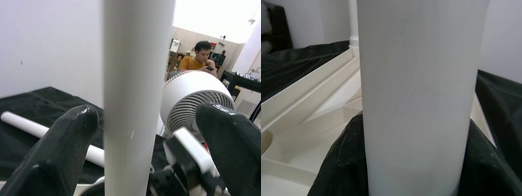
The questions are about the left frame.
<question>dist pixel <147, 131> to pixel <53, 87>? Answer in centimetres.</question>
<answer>My estimate is 65 centimetres.</answer>
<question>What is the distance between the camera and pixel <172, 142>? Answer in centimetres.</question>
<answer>I'd say 15 centimetres.</answer>
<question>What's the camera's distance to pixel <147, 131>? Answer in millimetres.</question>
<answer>Looks like 90 millimetres.</answer>
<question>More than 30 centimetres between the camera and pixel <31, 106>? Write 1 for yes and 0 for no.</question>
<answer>1</answer>
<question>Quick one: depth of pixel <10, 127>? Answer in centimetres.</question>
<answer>45 centimetres.</answer>
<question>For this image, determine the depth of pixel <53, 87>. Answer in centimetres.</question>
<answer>Estimated at 65 centimetres.</answer>
